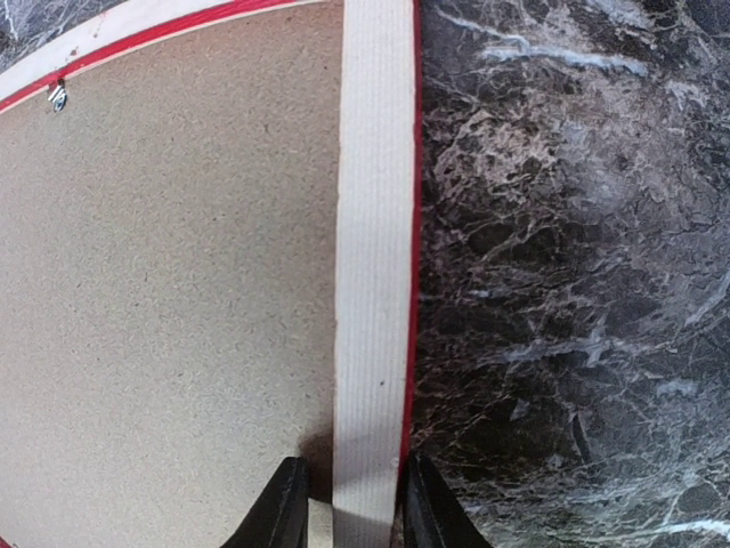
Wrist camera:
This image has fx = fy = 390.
Q: How far away from the viewer does the point at x=481, y=307 sit (centimeters)? Leave out the unit.
A: 9.2
Q: Guess how far the point at x=80, y=34 is from the lens. (in centimeters) Leave out the unit.
A: 10.4
Q: What's the camera's distance to the point at x=381, y=147 (centimeters)? Leave out the unit.
A: 9.0
Q: Quick sanity check: the point at x=646, y=422 more than 20 centimetres out from the camera? (yes/no)
A: No.
